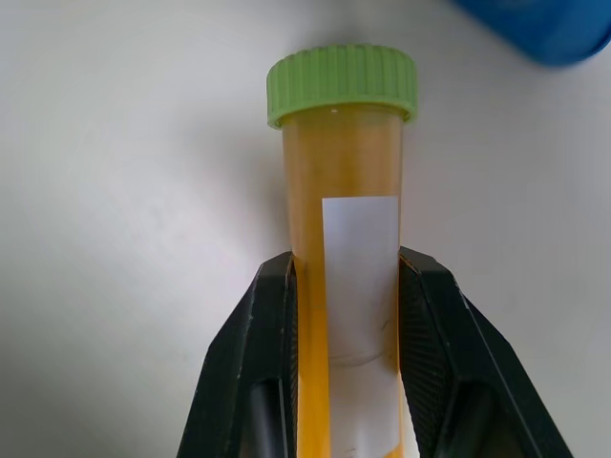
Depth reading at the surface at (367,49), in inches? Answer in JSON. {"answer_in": 3.0}
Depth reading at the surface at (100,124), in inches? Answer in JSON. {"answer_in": 4.1}
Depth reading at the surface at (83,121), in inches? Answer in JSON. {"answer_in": 4.1}
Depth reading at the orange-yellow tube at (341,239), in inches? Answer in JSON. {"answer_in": 3.2}
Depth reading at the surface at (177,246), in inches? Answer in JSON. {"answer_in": 4.3}
